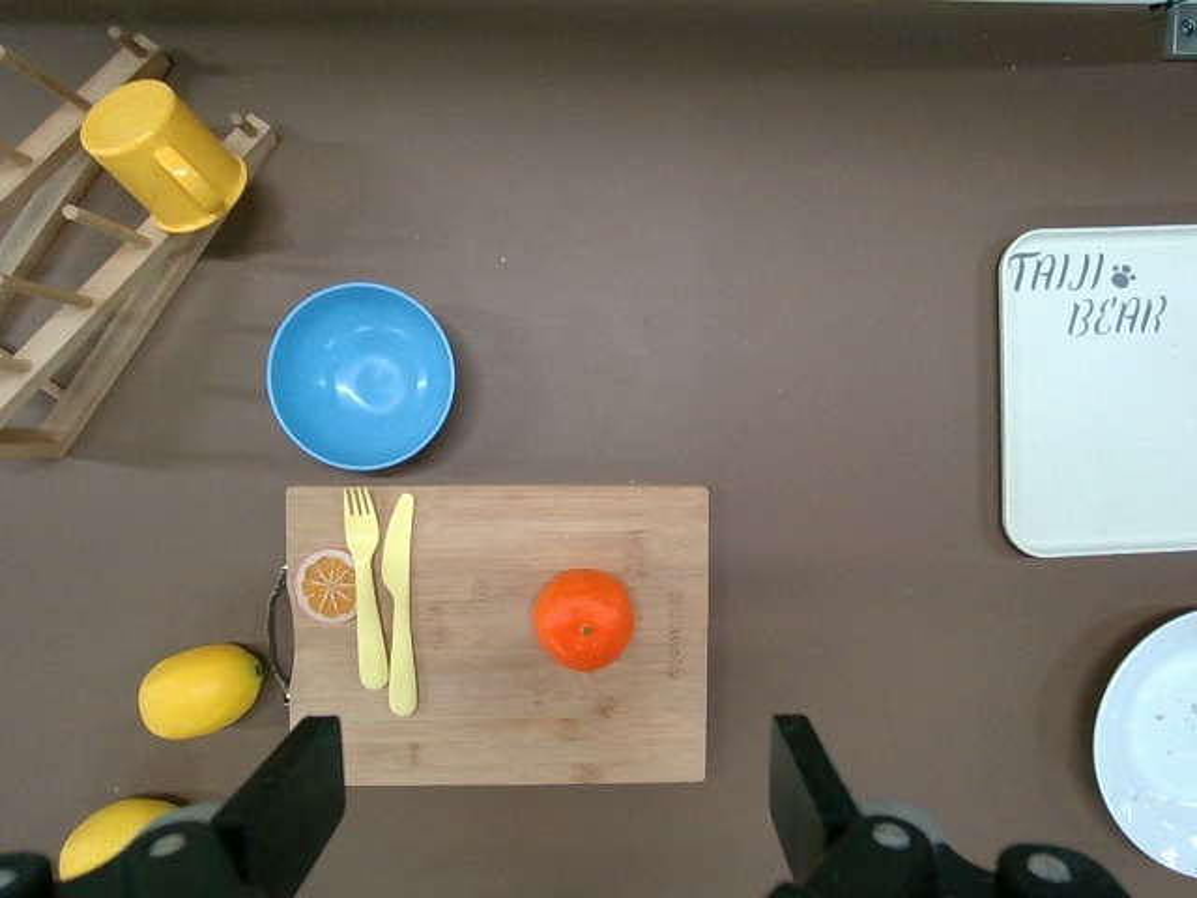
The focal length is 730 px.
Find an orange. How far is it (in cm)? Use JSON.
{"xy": [584, 616], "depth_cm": 51.5}
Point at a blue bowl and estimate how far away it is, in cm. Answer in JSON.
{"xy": [360, 365], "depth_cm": 56.4}
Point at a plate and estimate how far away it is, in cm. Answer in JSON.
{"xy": [1145, 734], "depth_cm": 59.8}
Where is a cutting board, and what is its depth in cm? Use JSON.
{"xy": [505, 715], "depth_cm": 57.5}
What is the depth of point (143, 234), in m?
0.519
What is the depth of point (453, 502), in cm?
56.9
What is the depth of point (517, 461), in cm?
58.4
